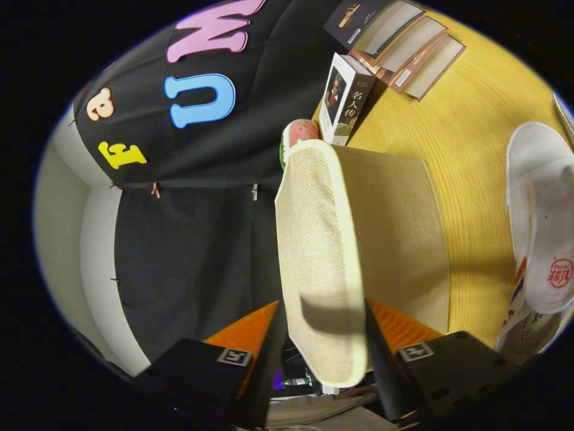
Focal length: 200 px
From the viewpoint of this photo, the yellow wooden table at pixel <466, 149> is 14.5 cm away.
The surface at <209, 133> has a depth from the camera of 84.5 cm.
Between the surface at <168, 281> and the upright book at pixel <345, 99>, the one that lies farther from the camera is the surface at <168, 281>.
Relative to the camera, the surface at <457, 228> sits at a depth of 17.3 cm.
Between the upright book at pixel <345, 99> and the surface at <393, 345>, the distance is 39.4 cm.
